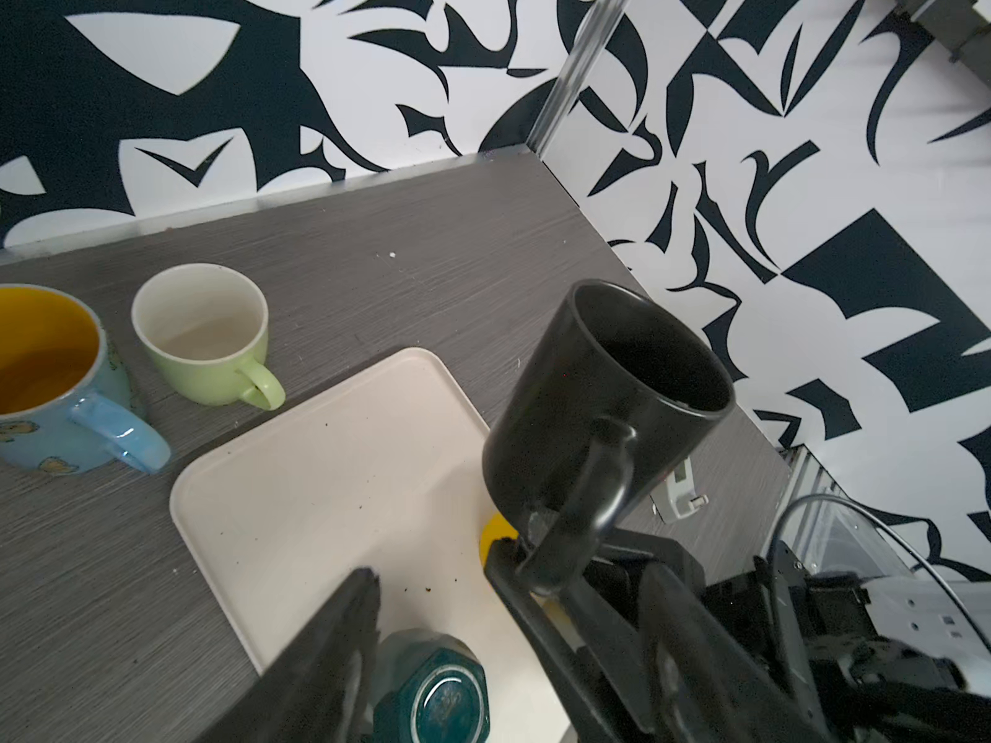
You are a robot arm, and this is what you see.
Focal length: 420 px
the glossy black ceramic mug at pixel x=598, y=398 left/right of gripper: right
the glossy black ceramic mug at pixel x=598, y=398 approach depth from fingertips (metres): 0.07
